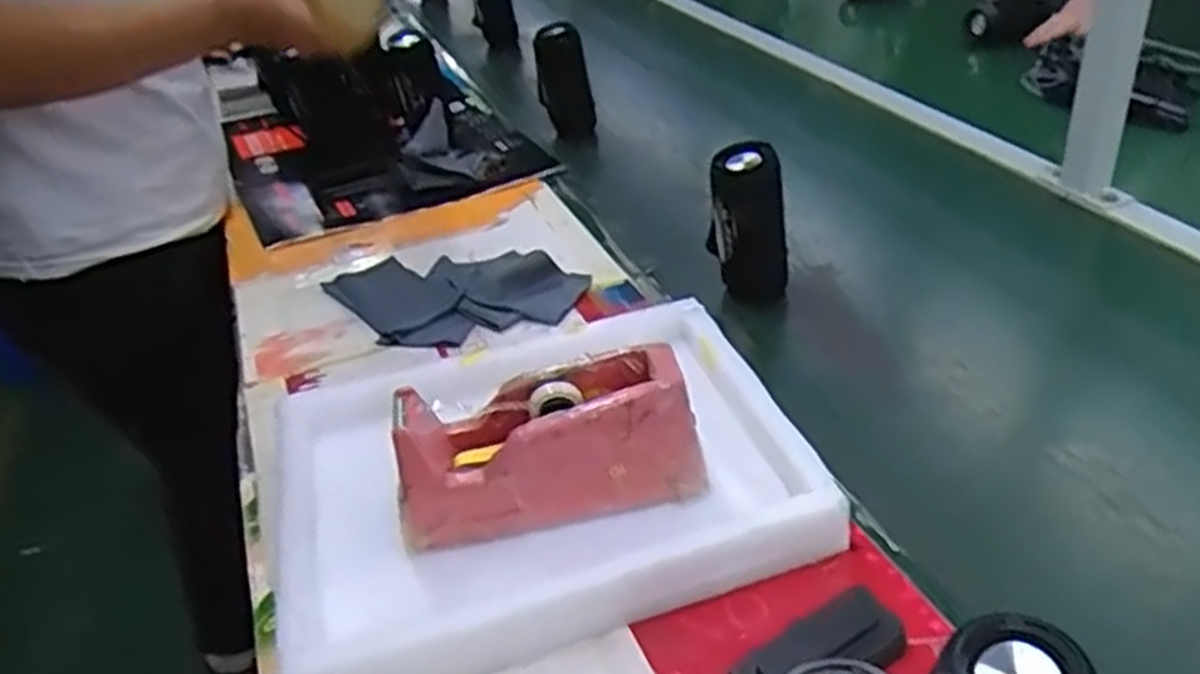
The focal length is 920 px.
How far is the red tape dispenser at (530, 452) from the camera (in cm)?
62.2
